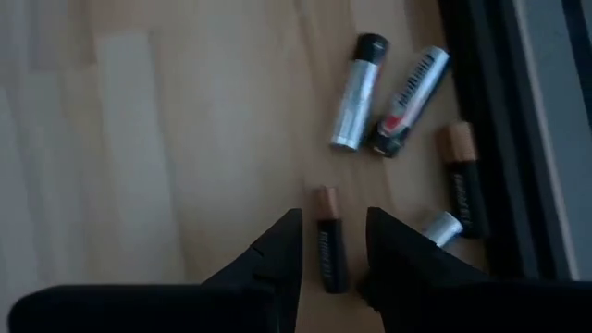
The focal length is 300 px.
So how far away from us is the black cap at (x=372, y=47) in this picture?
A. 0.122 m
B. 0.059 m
A. 0.122 m
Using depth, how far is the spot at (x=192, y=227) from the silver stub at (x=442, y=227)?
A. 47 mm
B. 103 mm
B. 103 mm
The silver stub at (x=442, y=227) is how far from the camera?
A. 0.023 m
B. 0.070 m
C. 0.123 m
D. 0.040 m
C. 0.123 m
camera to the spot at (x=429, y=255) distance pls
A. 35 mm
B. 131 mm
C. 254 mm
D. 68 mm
D. 68 mm
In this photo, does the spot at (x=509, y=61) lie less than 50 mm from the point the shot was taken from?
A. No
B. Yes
A. No
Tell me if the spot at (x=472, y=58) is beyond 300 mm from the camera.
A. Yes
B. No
B. No
